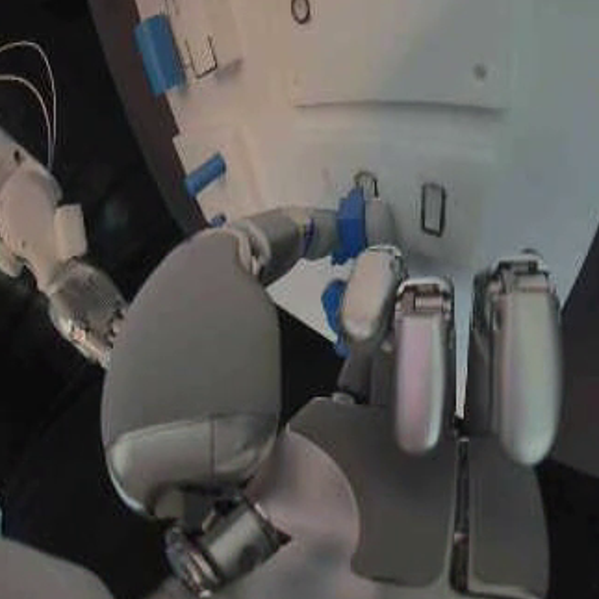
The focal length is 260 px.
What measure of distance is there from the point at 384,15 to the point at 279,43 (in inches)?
2.43

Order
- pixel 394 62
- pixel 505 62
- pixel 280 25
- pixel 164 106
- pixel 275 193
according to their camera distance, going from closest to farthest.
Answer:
pixel 505 62 → pixel 394 62 → pixel 280 25 → pixel 275 193 → pixel 164 106

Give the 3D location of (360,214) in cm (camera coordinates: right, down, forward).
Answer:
(3.0, -3.3, 11.8)

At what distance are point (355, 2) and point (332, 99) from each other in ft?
0.128

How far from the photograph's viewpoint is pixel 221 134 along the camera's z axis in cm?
18.3

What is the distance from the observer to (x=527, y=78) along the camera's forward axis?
4.9 cm

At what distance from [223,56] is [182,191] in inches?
10.97

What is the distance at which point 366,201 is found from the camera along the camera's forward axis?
124mm

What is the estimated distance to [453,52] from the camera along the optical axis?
0.059 meters

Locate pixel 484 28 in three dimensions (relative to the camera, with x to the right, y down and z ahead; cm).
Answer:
(6.0, -6.9, 4.7)

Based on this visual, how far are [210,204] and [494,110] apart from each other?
0.275m

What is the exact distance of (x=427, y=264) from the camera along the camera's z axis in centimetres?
12.6

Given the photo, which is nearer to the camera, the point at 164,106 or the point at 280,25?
the point at 280,25

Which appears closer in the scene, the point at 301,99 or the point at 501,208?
the point at 501,208

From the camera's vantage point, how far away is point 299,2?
0.082m

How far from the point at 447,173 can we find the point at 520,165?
32 millimetres

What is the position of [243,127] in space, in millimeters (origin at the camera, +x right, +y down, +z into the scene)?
(-45, -105, 173)

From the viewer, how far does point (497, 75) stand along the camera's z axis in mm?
53

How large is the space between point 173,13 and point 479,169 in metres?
0.226

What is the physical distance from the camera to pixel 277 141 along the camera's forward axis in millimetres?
157

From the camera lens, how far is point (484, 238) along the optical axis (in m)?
0.095

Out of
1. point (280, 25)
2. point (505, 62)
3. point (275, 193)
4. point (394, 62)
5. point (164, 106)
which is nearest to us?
point (505, 62)

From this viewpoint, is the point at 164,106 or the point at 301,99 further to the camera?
the point at 164,106
